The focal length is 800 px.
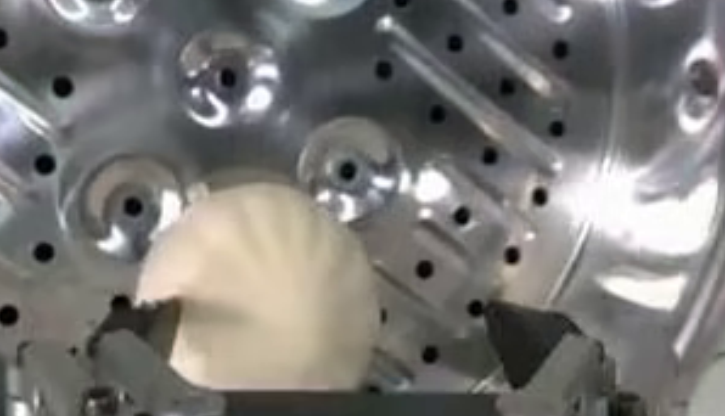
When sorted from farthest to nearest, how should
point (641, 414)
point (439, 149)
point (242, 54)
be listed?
point (439, 149), point (242, 54), point (641, 414)

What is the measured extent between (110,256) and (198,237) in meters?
0.030

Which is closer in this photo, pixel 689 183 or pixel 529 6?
pixel 689 183

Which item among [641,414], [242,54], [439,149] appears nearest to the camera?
[641,414]

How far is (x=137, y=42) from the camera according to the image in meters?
0.243

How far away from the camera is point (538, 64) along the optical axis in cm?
28.5

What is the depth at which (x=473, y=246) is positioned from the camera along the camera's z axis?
288 millimetres

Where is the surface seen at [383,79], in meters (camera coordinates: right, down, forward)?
(0.006, -0.044, 0.270)

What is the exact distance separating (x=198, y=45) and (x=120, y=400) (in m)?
0.132

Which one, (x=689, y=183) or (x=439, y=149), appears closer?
(x=689, y=183)

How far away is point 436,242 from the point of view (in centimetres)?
28.4

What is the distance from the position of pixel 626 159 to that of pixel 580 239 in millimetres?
33

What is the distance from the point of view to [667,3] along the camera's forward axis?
258mm

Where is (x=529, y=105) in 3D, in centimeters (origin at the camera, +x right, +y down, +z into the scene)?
(5.8, -3.7, 28.6)

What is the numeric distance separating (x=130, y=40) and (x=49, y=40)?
2.4 cm

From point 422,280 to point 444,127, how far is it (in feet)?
0.177

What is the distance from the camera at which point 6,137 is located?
0.237m

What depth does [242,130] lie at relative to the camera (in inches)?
10.13

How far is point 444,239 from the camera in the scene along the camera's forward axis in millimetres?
284

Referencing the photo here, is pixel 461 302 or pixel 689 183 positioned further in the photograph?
pixel 461 302

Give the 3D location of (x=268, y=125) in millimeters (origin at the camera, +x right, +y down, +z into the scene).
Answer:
(-31, -28, 260)

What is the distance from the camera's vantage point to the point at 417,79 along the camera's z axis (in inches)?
10.72
